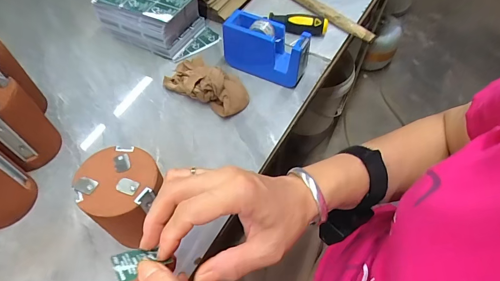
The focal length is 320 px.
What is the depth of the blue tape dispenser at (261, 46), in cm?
49.8
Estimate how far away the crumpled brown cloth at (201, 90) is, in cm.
49.1
